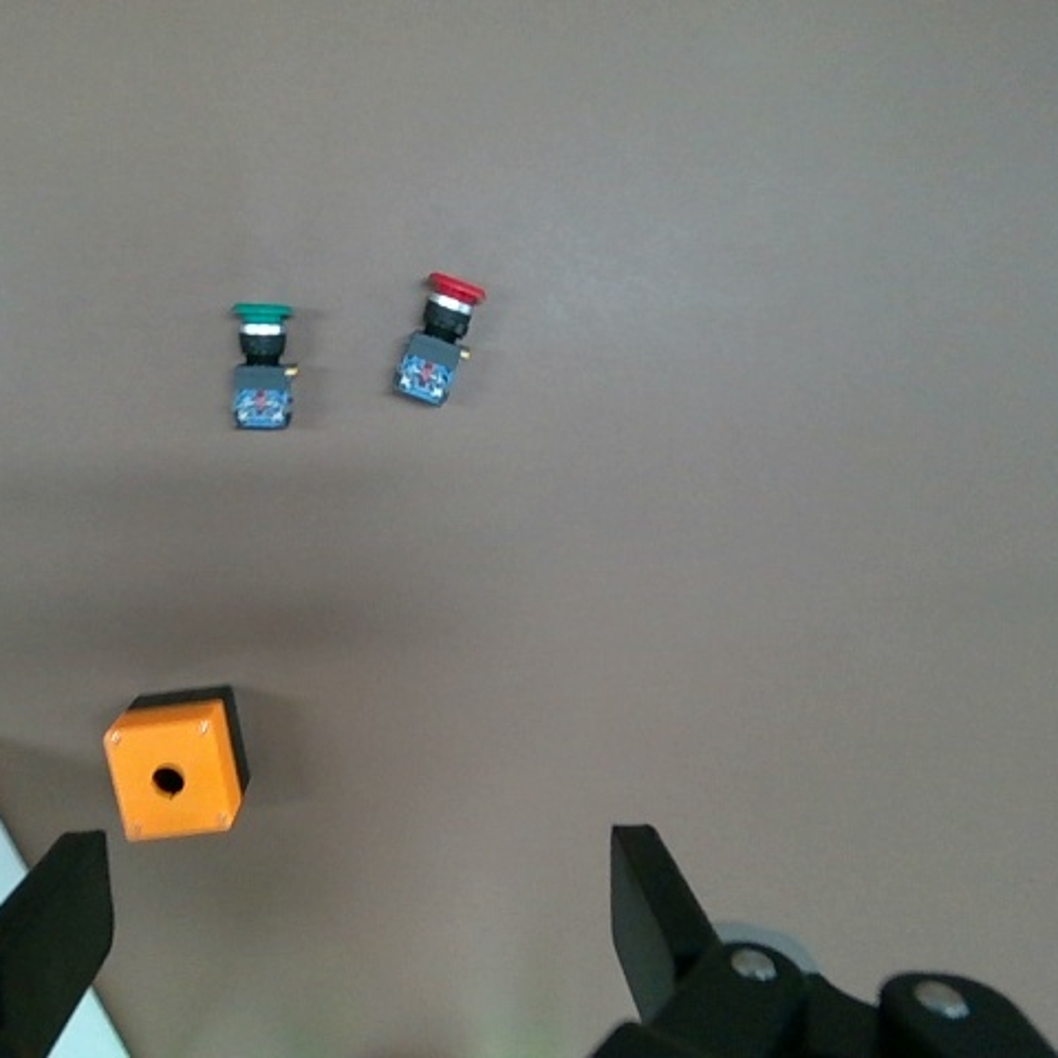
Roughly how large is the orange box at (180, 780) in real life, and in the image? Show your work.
Actual size ≈ 9.9 cm
Endpoints: (165, 692), (189, 833)
Size in the image = √((189 - 165)² + (833 - 692)²) = 143 px
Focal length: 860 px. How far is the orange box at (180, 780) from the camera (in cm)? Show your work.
Depth = focal length · actual size / size in the image = 860 · 9.9 / 143 = 59.5 cm
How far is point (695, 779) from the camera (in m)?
0.62
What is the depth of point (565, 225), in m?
0.54
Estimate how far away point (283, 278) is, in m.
0.55
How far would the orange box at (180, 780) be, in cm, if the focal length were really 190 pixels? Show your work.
Depth = focal length · actual size / size in the image = 190 · 9.9 / 143 = 13.2 cm
